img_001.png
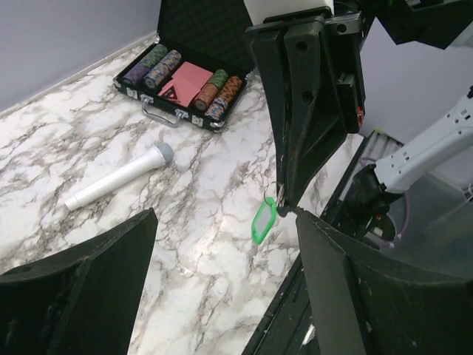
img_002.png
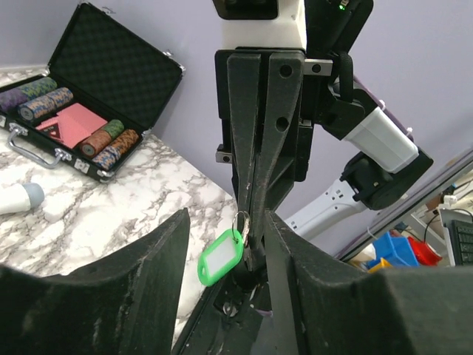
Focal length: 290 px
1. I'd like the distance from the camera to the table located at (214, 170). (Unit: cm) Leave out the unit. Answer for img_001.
67.1
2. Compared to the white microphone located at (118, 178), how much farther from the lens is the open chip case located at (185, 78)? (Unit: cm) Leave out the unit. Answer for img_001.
19.0
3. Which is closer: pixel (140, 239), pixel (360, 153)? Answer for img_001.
pixel (140, 239)
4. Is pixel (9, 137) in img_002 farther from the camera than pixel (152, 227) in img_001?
yes
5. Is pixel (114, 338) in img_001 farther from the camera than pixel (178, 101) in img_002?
no
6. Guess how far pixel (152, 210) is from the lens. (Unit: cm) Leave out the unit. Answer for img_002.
67.5
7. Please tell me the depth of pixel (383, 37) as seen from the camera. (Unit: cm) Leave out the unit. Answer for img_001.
67.2
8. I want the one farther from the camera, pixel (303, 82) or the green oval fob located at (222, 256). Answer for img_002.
pixel (303, 82)
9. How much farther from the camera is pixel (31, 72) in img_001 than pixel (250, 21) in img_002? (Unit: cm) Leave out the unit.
47.1
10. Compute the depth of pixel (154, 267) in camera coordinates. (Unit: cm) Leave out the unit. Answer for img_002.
9.0
